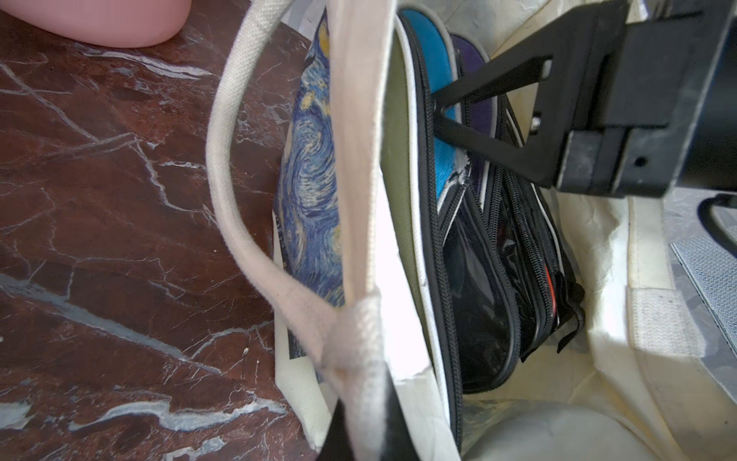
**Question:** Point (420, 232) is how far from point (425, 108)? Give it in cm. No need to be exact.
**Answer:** Close to 6 centimetres.

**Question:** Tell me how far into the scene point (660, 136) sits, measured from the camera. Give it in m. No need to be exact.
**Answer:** Maybe 0.08 metres.

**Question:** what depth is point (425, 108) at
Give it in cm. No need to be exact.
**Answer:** Maybe 13 centimetres.

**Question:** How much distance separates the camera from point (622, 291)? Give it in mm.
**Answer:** Estimated at 179 millimetres.

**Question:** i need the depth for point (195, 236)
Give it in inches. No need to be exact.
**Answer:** About 9 inches from the camera.

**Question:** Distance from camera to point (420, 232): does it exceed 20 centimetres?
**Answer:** no

